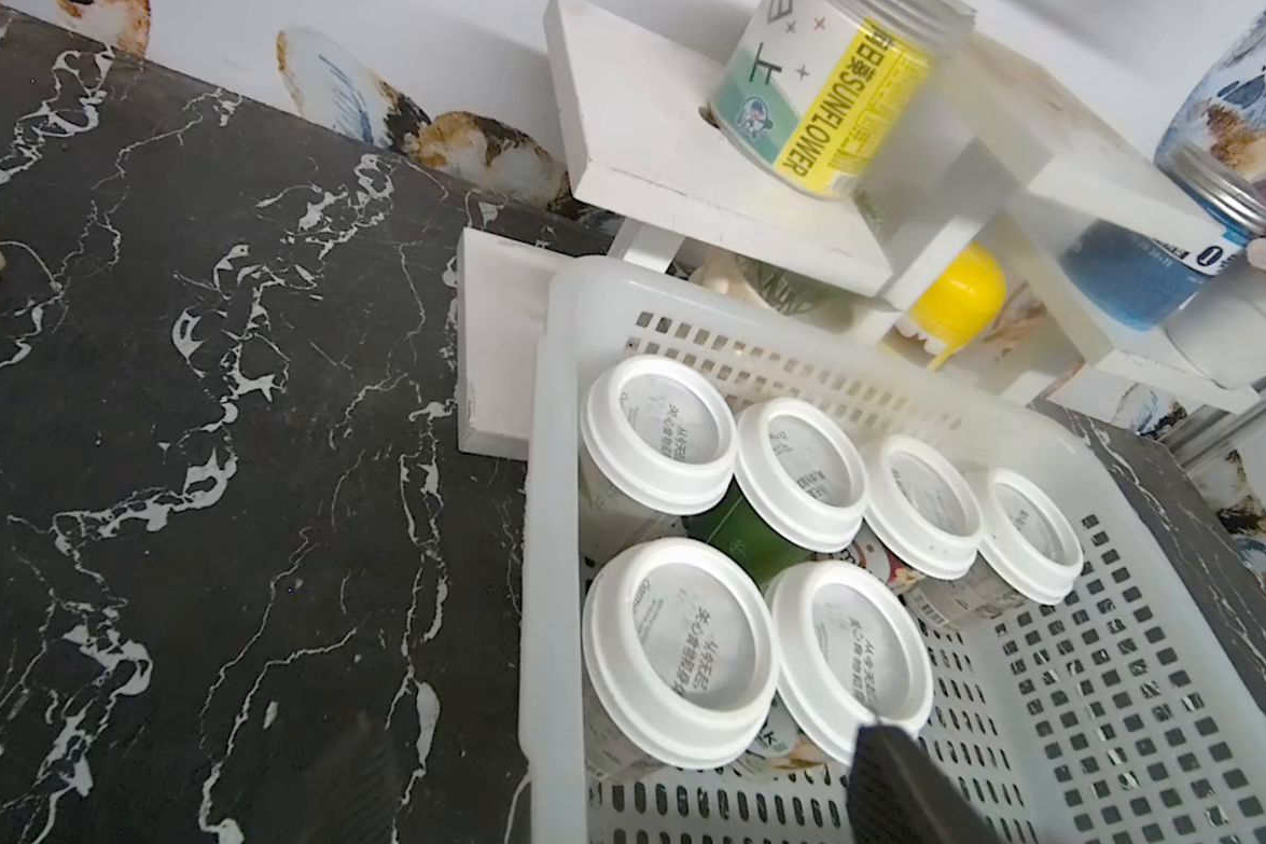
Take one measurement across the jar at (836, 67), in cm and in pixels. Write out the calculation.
Physical size ≈ 7.5 cm
Edge pixels: (753, 13), (903, 110)
Apparent size = sqrt((903 - 753)^2 + (110 - 13)^2) = 179 px
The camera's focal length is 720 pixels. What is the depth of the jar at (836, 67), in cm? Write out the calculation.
Distance = focal length * physical size / apparent size = 720 * 7.5 / 179 = 30.2 cm
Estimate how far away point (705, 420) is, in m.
0.327
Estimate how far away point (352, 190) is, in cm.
44.6
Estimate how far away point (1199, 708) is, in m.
0.341
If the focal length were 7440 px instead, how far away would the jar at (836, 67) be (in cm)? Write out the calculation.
Distance = focal length * physical size / apparent size = 7440 * 7.5 / 179 = 311.7 cm
